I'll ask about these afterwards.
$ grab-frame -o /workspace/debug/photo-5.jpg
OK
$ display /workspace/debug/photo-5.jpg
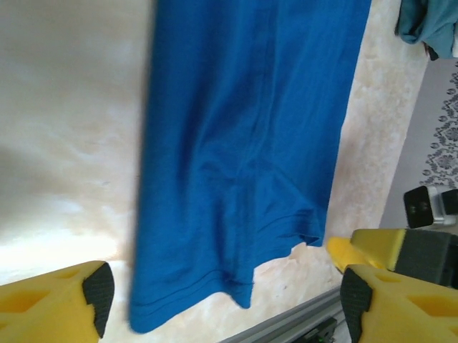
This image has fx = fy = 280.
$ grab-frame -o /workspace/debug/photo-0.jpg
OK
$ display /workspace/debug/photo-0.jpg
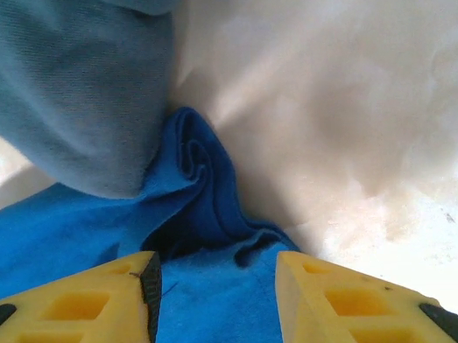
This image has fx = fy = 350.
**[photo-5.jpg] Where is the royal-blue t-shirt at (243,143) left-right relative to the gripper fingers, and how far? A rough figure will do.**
1 cm to the right

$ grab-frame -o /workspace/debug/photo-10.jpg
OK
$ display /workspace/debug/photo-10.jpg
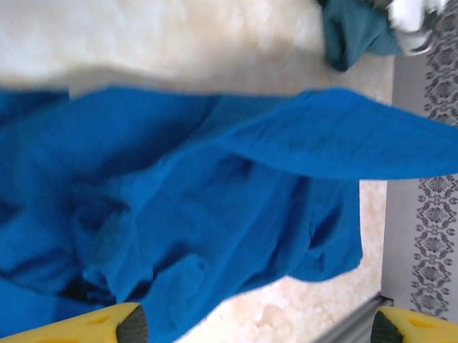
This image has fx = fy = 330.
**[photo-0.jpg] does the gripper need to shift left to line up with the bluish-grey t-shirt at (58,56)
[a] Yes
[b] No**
a

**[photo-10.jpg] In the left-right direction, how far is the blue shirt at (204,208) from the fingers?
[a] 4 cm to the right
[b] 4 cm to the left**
b

